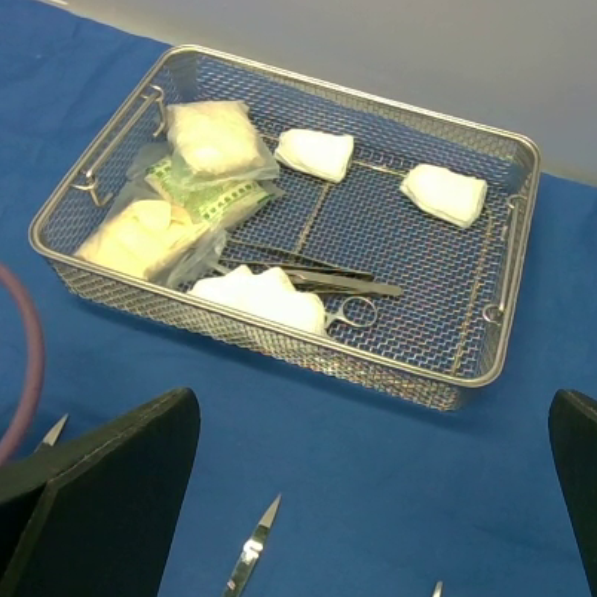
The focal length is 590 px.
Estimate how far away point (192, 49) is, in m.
0.531
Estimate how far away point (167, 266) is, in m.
0.459
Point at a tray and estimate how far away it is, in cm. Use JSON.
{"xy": [438, 342], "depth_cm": 47.1}
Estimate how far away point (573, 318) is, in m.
0.494
